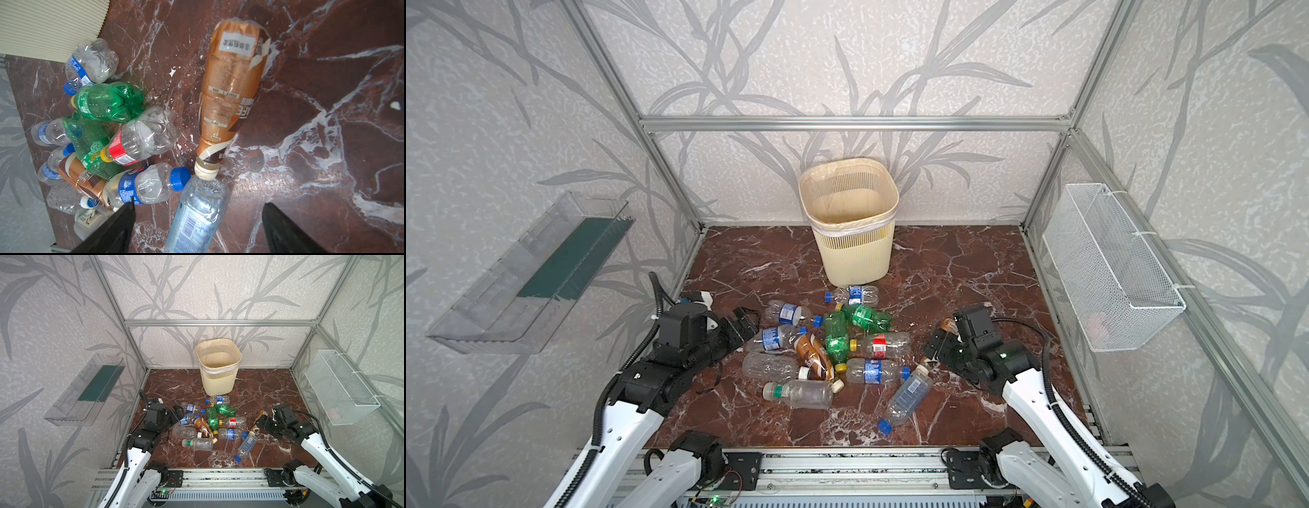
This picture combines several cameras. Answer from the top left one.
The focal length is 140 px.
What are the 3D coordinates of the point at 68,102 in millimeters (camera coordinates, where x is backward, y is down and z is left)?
(-374, -64, 337)

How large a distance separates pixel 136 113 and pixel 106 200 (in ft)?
0.60

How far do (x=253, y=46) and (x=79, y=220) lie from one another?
42.1 cm

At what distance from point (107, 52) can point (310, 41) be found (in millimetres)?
293

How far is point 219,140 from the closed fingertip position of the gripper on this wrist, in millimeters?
79

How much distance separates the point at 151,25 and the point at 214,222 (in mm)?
281

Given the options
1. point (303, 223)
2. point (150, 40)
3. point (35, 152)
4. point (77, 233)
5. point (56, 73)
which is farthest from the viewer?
point (35, 152)

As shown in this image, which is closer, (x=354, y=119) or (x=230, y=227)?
(x=354, y=119)

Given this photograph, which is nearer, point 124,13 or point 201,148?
point 201,148

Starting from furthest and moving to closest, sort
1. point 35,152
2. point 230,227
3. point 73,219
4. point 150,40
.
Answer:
point 35,152
point 73,219
point 150,40
point 230,227

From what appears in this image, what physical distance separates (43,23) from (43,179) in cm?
34.2

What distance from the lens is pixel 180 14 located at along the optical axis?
0.672ft

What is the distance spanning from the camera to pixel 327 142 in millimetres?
149

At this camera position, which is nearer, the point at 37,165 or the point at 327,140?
the point at 327,140

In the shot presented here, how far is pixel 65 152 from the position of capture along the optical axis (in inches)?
12.52

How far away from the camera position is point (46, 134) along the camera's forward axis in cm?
31.4

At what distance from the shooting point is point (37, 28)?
221 millimetres

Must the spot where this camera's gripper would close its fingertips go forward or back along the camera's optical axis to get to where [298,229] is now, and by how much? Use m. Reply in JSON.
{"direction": "back", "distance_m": 0.026}

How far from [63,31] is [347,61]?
401 mm

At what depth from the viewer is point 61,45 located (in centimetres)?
25.9

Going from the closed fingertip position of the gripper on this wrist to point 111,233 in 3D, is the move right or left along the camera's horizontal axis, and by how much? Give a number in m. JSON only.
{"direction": "left", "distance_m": 0.041}

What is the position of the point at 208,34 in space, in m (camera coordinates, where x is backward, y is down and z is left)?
(-0.191, -0.118, -0.015)

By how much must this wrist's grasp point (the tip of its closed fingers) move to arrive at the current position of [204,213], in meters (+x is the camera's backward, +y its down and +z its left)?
(-0.069, 0.042, -0.009)

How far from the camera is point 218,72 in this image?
0.426 ft

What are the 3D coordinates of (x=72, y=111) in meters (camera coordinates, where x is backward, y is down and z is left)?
(-0.372, -0.039, 0.326)

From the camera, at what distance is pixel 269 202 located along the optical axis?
7.14 inches

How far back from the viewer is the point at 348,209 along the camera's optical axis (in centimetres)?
14.8
